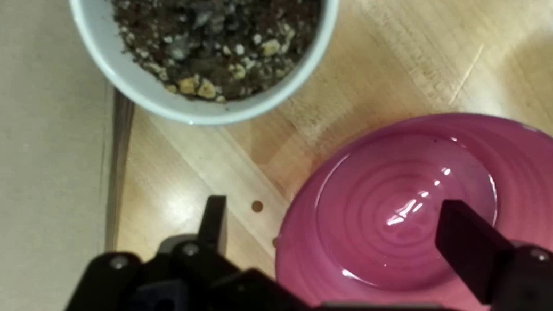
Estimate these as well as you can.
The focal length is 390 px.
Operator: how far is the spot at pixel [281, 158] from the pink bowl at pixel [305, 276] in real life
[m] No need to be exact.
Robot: approximately 0.06 m
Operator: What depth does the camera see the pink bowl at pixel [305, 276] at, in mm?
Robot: approximately 190 mm
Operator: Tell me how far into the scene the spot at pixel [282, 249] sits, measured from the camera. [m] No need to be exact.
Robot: approximately 0.19 m
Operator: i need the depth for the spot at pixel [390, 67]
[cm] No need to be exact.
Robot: approximately 17 cm
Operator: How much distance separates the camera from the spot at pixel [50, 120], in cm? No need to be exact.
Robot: approximately 17 cm
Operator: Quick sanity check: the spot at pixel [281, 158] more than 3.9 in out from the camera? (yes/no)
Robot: yes
